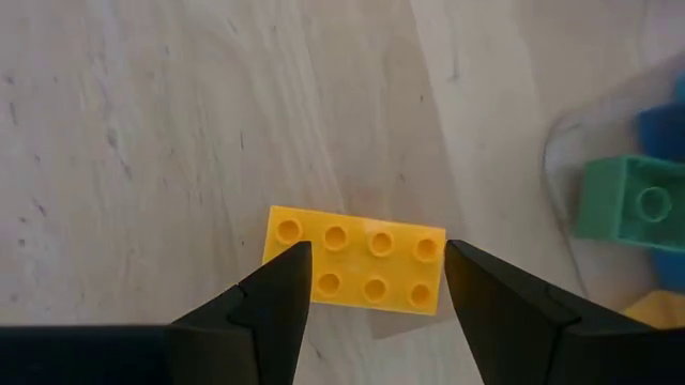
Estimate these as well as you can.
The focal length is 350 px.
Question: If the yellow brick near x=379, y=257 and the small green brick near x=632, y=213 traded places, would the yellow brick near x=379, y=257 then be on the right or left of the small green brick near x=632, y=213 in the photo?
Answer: right

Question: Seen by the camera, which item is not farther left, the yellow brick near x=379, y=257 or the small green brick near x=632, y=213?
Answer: the small green brick

